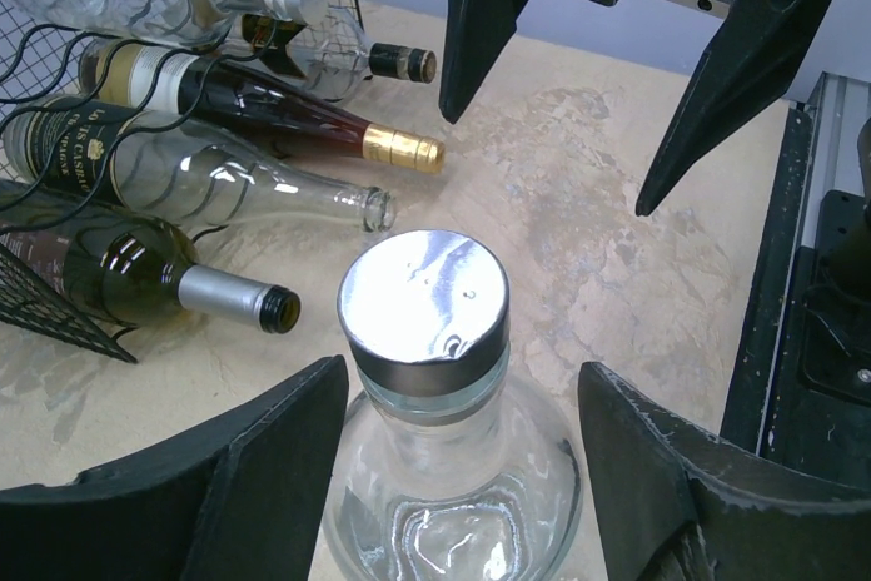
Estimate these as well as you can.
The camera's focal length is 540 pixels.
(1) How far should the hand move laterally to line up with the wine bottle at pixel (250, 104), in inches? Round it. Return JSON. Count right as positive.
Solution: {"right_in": -7}
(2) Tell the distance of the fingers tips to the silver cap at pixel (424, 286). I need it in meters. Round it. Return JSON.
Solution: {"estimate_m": 0.05}
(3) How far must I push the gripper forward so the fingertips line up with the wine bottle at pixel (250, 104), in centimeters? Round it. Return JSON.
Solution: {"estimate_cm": 32}
